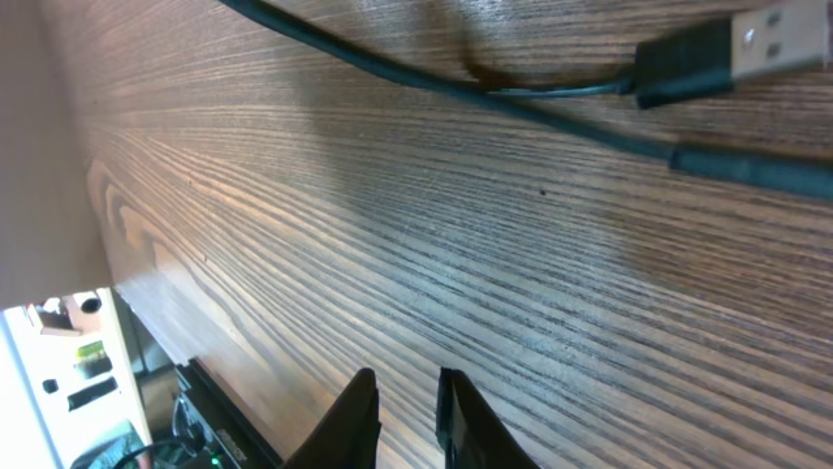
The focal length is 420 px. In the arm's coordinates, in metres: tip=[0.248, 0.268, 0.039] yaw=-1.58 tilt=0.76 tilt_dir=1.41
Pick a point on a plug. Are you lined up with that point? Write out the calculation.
Plug: pixel (771, 39)
Where the gripper would land if lowered straight down: (526, 308)
Error right in the picture ≈ 0.044 m
Error up in the picture ≈ 0.073 m
Picture right, in the arm's axes = (cos(yaw), sin(yaw)) = (cos(-1.58), sin(-1.58)) = (-0.009, -1.000)
Picture up, in the arm's axes = (-sin(yaw), cos(yaw)) = (1.000, -0.009)
Move = error right * picture right + error up * picture up = 0.044 * (-0.009, -1.000) + 0.073 * (1.000, -0.009) = (0.073, -0.045) m
Target = tip + move = (0.248, 0.268) + (0.073, -0.045) = (0.321, 0.223) m
Length of the move = sqrt(0.073^2 + (-0.045)^2) = 0.086 m
Lined up (within 0.02 m)? 0.086 >= 0.02, so no
